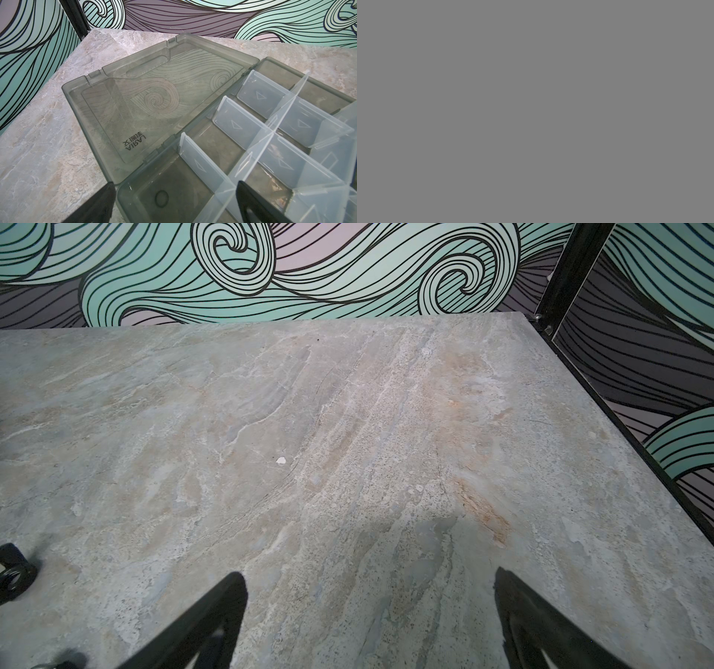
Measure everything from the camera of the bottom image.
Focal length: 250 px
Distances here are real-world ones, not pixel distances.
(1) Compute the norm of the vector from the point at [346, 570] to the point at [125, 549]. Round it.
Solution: 0.16 metres
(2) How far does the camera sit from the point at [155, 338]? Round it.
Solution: 0.35 metres
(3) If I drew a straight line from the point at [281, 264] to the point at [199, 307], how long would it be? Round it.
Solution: 0.15 metres
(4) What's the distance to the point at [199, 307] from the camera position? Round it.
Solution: 0.40 metres
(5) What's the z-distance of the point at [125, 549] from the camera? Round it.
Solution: 0.17 metres
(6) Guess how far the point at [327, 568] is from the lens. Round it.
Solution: 0.16 metres
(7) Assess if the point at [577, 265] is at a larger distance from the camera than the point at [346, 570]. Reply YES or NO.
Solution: YES
